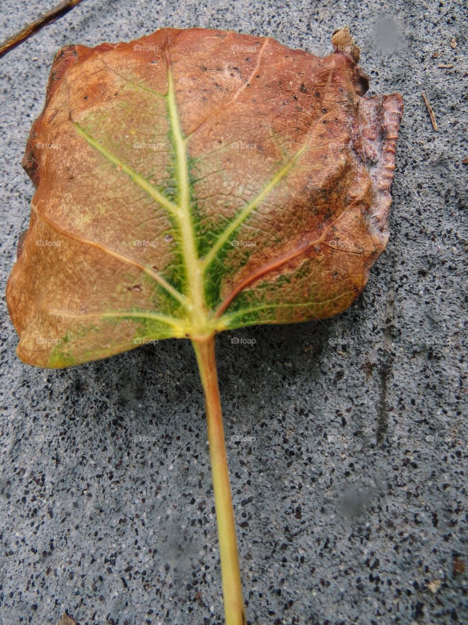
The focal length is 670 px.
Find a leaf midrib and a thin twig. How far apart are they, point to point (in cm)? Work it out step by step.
Leaf midrib: at (184, 214), depth ≈ 13.9 cm
Thin twig: at (430, 112), depth ≈ 18.4 cm
Difference across the image ≈ 7.3 cm
Depth difference = 18.4 − 13.9 = 4.5 cm
Straight-line distance = √(difference across the image² + depth difference²) = √(7.3² + 4.5²) = 8.6 cm
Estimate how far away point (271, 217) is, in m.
0.14
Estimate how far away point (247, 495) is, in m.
0.17
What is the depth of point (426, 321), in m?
0.17
